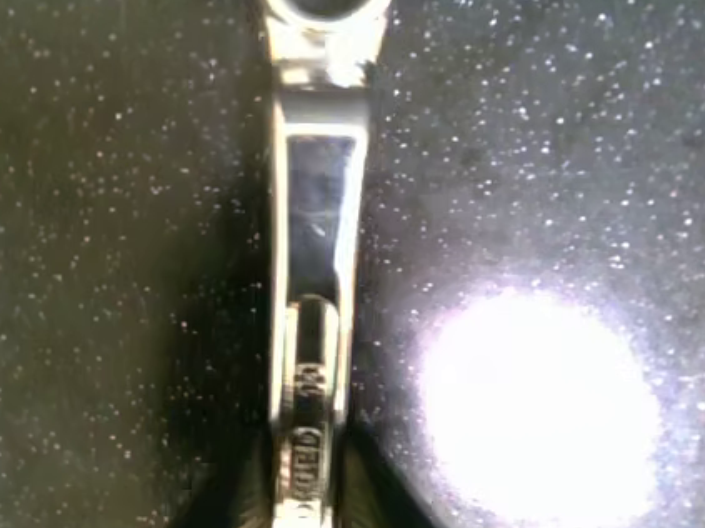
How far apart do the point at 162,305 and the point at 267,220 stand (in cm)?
2.4

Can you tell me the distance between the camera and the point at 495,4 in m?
0.095

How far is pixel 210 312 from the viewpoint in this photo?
0.094 meters

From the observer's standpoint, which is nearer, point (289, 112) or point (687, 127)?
point (289, 112)

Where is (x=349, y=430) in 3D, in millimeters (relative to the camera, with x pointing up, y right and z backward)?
(-30, -1, -100)

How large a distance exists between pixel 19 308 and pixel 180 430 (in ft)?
0.119

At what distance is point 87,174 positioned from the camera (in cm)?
8.8

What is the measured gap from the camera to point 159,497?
9.7 cm

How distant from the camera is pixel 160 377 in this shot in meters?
0.094

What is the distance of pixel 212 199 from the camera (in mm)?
91

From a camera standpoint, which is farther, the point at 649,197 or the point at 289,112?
the point at 649,197

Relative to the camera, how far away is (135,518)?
0.317 feet

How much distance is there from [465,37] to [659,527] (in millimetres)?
96

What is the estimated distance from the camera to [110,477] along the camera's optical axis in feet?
0.312

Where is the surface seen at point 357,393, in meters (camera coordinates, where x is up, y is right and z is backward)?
(-0.024, 0.001, -0.100)

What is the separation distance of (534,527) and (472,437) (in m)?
0.021

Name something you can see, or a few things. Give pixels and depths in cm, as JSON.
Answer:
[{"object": "wrench", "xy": [315, 207], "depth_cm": 8.2}]
